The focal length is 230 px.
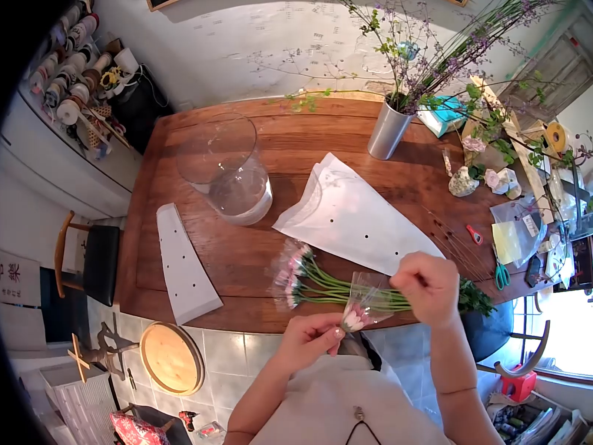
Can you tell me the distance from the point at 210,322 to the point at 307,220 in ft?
1.467

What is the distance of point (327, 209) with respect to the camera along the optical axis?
59.1 cm

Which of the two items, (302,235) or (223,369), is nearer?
(302,235)

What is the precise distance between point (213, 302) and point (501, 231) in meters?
1.048

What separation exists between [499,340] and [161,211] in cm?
171.6

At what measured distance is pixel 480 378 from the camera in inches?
34.73

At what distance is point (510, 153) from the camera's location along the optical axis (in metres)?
0.158

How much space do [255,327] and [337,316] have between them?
0.451m

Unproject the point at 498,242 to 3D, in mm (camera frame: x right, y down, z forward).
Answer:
(745, 68, 601)

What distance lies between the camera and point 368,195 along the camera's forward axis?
0.595 metres

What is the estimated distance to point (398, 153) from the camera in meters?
0.800

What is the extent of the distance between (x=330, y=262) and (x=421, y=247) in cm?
26.9

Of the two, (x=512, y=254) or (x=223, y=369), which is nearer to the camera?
(x=512, y=254)

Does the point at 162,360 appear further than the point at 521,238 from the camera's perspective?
Yes

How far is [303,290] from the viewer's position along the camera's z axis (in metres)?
0.627

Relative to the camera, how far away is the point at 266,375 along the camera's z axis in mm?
278

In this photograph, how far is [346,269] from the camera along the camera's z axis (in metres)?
0.633

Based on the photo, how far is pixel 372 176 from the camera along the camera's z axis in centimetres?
73.2

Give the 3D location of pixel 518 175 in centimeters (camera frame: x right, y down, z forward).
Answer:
(85.6, -20.8, 56.4)

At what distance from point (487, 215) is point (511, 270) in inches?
9.63

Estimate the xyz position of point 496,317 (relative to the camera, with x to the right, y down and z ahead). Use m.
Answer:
(1.031, 0.502, 0.771)
